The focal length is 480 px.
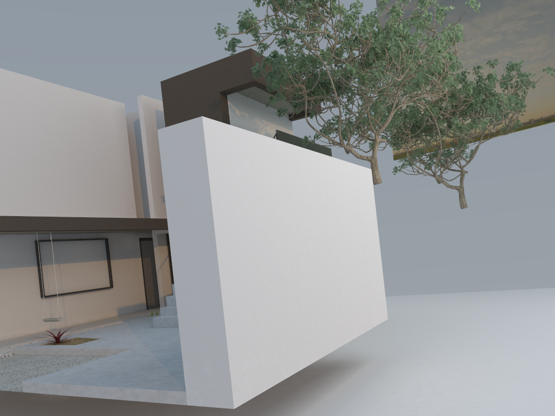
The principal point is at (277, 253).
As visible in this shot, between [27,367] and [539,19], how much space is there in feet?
64.2

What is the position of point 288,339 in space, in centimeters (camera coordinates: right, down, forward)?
(10, 84, 469)

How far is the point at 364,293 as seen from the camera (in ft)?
21.9

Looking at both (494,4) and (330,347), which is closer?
(330,347)

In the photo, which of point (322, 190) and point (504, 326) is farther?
point (504, 326)

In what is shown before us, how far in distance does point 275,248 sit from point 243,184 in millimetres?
741

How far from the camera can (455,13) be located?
64.0ft

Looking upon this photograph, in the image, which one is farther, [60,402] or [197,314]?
[60,402]

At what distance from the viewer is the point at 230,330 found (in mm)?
3880

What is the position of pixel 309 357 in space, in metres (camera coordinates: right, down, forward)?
(0.34, 1.10, 5.05)

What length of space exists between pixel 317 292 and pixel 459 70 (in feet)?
58.0

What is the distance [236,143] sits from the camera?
422 cm

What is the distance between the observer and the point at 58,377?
5.25m

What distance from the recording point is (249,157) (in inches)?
173

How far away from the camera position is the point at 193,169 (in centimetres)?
390

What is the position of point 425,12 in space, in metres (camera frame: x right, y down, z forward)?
(2.53, -4.10, 8.16)

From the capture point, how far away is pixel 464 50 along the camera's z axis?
19362 millimetres

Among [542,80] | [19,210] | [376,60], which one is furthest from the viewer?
[542,80]

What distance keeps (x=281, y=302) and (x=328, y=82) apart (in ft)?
21.7

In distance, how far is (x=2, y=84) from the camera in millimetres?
10355

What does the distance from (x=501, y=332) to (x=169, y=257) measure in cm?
841

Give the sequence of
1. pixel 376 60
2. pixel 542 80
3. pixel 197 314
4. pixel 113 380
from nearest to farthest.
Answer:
1. pixel 197 314
2. pixel 113 380
3. pixel 376 60
4. pixel 542 80

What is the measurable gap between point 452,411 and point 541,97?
54.0ft
